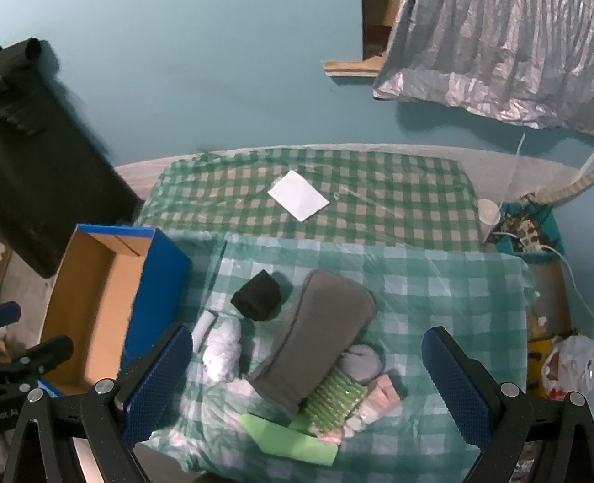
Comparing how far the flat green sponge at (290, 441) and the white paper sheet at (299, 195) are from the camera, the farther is the white paper sheet.
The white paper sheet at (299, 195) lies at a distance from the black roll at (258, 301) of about 57.4 cm.
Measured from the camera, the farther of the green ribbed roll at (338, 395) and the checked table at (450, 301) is the checked table.
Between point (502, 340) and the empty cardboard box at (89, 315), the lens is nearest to point (502, 340).
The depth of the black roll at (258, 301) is 37.9 cm.
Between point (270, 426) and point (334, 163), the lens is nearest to point (270, 426).
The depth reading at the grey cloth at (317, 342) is 34.1 cm.
